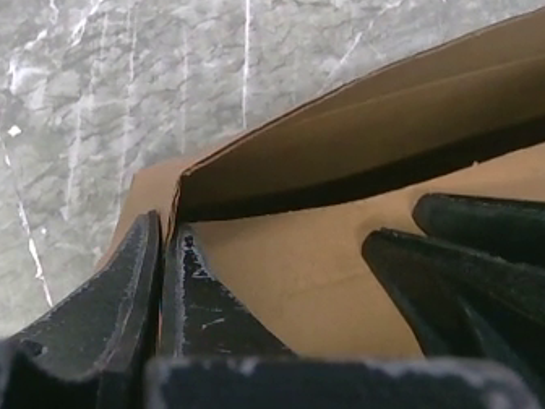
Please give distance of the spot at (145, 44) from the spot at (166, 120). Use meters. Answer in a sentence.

The Euclidean distance from the spot at (145, 44) to the spot at (166, 120) measures 0.054 m.

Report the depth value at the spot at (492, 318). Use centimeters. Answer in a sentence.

The depth of the spot at (492, 318) is 17.0 cm.

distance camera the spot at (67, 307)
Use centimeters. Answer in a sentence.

The distance from the camera to the spot at (67, 307) is 9.1 cm.

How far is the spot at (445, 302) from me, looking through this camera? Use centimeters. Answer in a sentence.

Seen from the camera, the spot at (445, 302) lies at a depth of 18.3 cm.

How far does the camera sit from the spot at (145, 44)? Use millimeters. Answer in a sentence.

The distance from the camera to the spot at (145, 44) is 393 mm.

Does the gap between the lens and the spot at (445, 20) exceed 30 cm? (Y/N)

Y

